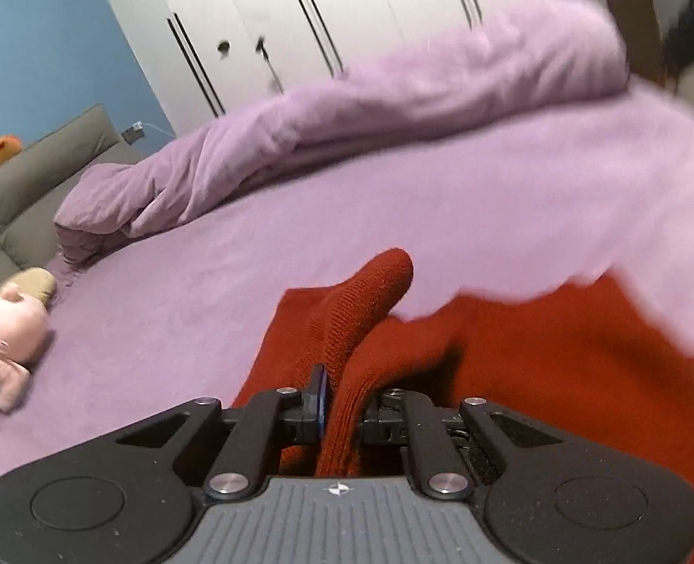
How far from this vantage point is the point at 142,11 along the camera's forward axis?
160.0 centimetres

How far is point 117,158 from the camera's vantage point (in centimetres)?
150.3

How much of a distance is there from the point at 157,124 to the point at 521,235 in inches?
94.18

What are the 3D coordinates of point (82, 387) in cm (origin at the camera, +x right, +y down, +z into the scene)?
(-39.3, 15.6, 43.3)

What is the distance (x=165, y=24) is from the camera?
1.66 m

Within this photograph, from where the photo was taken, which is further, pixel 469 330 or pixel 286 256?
pixel 286 256

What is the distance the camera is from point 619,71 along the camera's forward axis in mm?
455

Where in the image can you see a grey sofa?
(10, 188)

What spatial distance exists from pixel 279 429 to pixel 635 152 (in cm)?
50.7

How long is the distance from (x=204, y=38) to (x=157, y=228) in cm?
157.7

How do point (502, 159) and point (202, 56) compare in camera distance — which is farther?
point (202, 56)

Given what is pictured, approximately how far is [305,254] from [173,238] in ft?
1.52

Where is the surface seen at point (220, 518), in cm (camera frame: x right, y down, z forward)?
(-1.9, 3.6, 4.6)

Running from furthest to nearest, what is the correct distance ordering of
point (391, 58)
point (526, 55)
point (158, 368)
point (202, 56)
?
point (202, 56), point (391, 58), point (526, 55), point (158, 368)

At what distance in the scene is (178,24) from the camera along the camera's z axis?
5.446 ft

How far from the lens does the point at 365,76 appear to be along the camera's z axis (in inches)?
24.88

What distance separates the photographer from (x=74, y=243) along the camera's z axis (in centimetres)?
91.0

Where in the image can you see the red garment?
(359, 328)

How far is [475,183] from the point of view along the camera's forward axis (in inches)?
17.16
